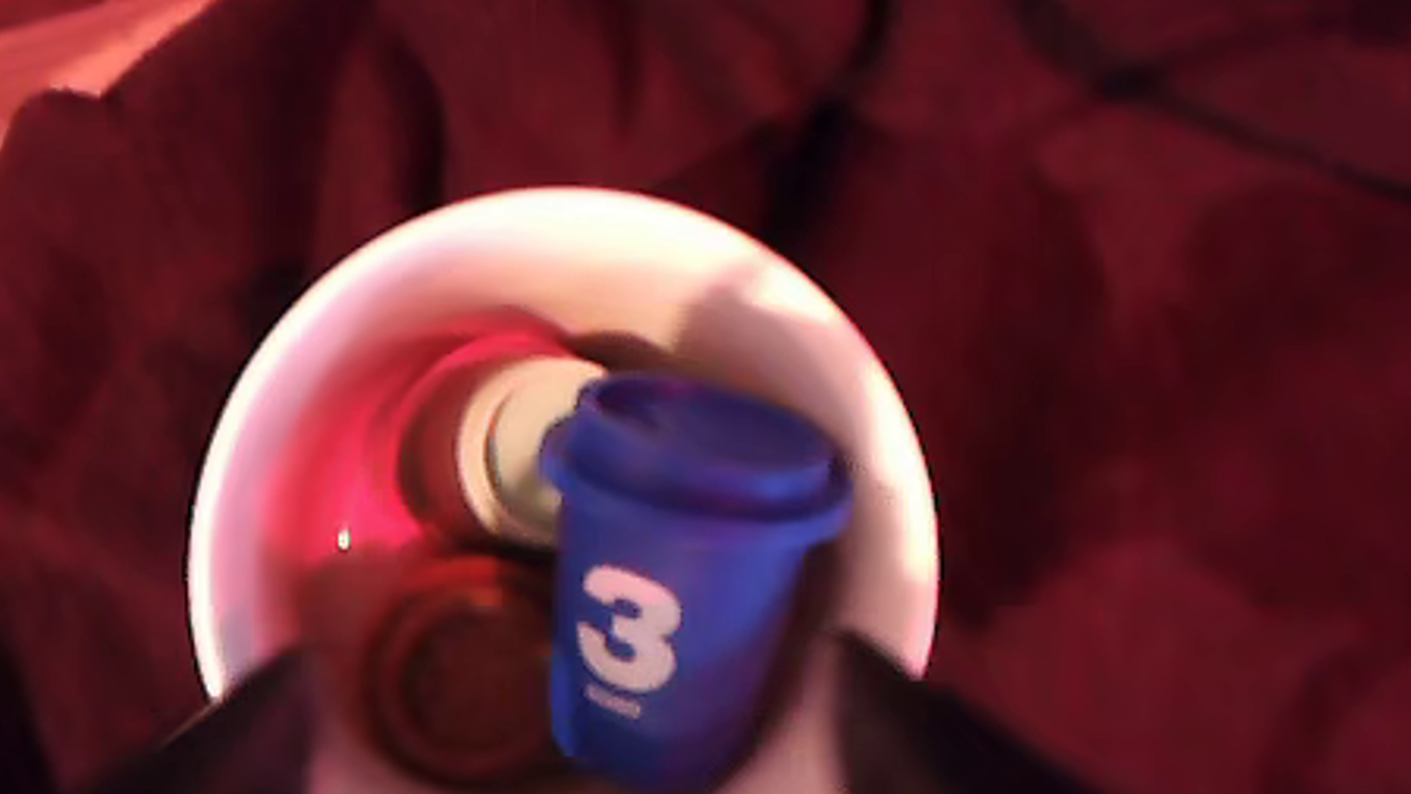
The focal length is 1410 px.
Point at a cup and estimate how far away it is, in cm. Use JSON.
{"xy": [700, 494], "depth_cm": 15.3}
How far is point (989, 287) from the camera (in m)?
0.236
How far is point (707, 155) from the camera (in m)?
0.231
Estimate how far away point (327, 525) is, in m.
0.179
